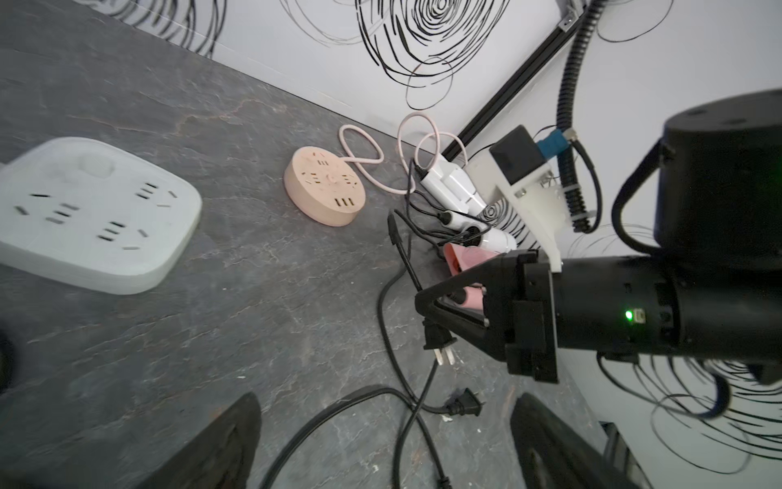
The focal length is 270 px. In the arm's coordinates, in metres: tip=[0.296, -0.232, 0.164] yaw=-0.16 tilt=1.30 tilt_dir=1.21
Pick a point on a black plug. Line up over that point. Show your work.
Black plug: at (465, 404)
Where the gripper would land: (249, 465)
Offset right in the image: about 0.224 m
Offset up in the image: about 0.070 m
Image right, in the arm's axes = (cos(yaw), sin(yaw)) = (cos(-0.16), sin(-0.16)) = (0.987, -0.159)
Image up, in the arm's axes = (-sin(yaw), cos(yaw)) = (0.159, 0.987)
Move = offset right * image right + offset up * image up = 0.224 * (0.987, -0.159) + 0.070 * (0.159, 0.987) = (0.232, 0.033) m
Goal = tip + move = (0.296, -0.232) + (0.232, 0.033) = (0.528, -0.199) m
Distance to move = sqrt(0.232^2 + 0.033^2) = 0.234 m
Lined up to begin with (within 0.02 m)? 0.234 >= 0.02, so no
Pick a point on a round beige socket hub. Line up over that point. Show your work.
Round beige socket hub: at (324, 187)
Where the gripper would land: (249, 465)
Offset right in the image: about -0.006 m (measured parallel to the ground, though from here the point appears right of the landing spot)
Offset up in the image: about 0.263 m
Image right, in the arm's axes = (cos(yaw), sin(yaw)) = (cos(-0.16), sin(-0.16)) = (0.987, -0.159)
Image up, in the arm's axes = (-sin(yaw), cos(yaw)) = (0.159, 0.987)
Move = offset right * image right + offset up * image up = -0.006 * (0.987, -0.159) + 0.263 * (0.159, 0.987) = (0.036, 0.261) m
Goal = tip + move = (0.296, -0.232) + (0.036, 0.261) = (0.332, 0.029) m
Distance to move = sqrt(0.036^2 + 0.261^2) = 0.263 m
Lined up to begin with (within 0.02 m)? 0.263 >= 0.02, so no
